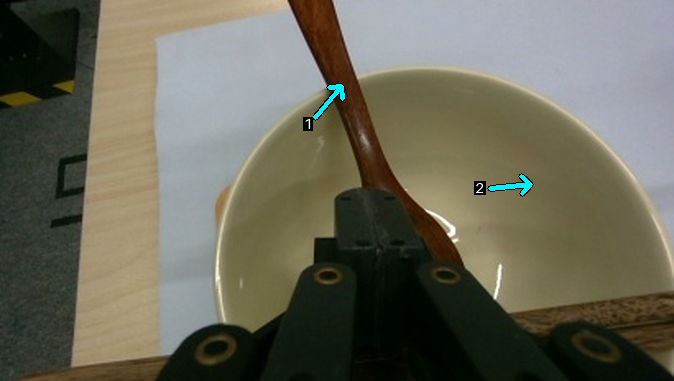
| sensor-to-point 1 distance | 11 cm |
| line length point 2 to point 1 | 8 cm |
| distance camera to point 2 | 13 cm |
